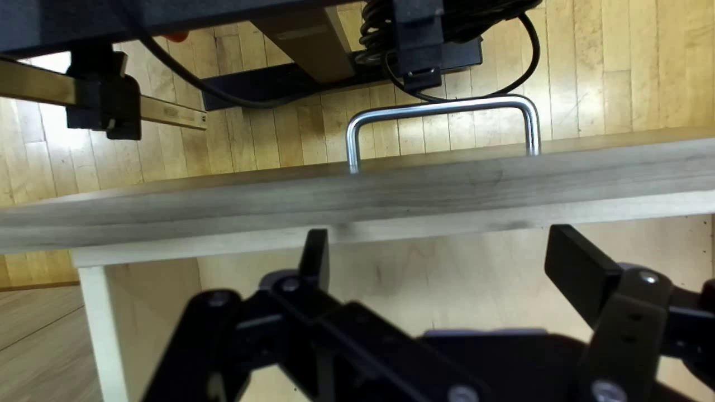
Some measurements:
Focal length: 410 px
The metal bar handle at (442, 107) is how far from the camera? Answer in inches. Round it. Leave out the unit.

9

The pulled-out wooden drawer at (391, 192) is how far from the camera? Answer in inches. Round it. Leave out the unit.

6

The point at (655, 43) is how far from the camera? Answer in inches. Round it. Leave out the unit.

35

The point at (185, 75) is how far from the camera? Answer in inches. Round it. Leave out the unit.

9

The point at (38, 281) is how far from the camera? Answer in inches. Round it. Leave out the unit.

41

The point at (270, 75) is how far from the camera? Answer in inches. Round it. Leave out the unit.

34

